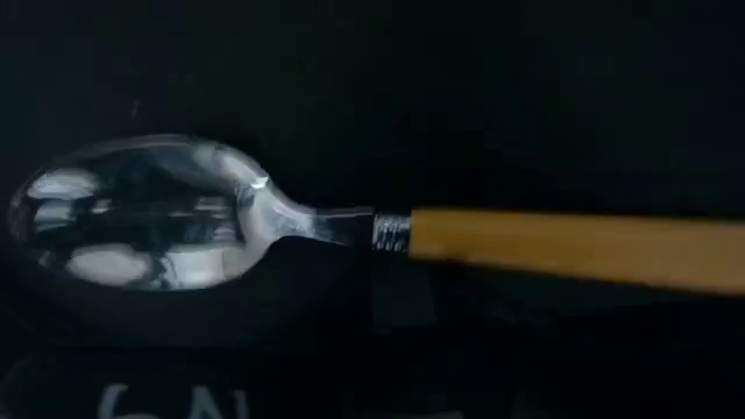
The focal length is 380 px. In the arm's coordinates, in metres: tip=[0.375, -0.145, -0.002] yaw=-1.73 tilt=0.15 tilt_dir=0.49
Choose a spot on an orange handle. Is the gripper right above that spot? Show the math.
Orange handle: at (668, 254)
Where the gripper would land: (410, 271)
Offset right in the image ≈ 0.065 m
Offset up in the image ≈ 0.011 m
Image right, in the arm's axes = (cos(yaw), sin(yaw)) = (cos(-1.73), sin(-1.73)) = (-0.159, -0.987)
Image up, in the arm's axes = (-sin(yaw), cos(yaw)) = (0.987, -0.159)
Move = offset right × image right + offset up × image up = 0.065 × (-0.159, -0.987) + 0.011 × (0.987, -0.159) = (0.001, -0.066) m
New position = tip + move = (0.375, -0.145) + (0.001, -0.066) = (0.376, -0.211) m
Length of the move = √(0.001² + (-0.066)²) = 0.066 m
Lined up (within 0.02 m)? 0.066 ≥ 0.02, so no
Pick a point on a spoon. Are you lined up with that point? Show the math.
Spoon: at (154, 211)
Where the gripper would land: (410, 271)
Offset right in the image ≈ -0.075 m
Offset up in the image ≈ 0.019 m
Image right, in the arm's axes = (cos(yaw), sin(yaw)) = (cos(-1.73), sin(-1.73)) = (-0.159, -0.987)
Image up, in the arm's axes = (-sin(yaw), cos(yaw)) = (0.987, -0.159)
Move = offset right × image right + offset up × image up = -0.075 × (-0.159, -0.987) + 0.019 × (0.987, -0.159) = (0.031, 0.071) m
New position = tip + move = (0.375, -0.145) + (0.031, 0.071) = (0.406, -0.074) m
Length of the move = √(0.031² + 0.071²) = 0.077 m
Lined up (within 0.02 m)? 0.077 ≥ 0.02, so no
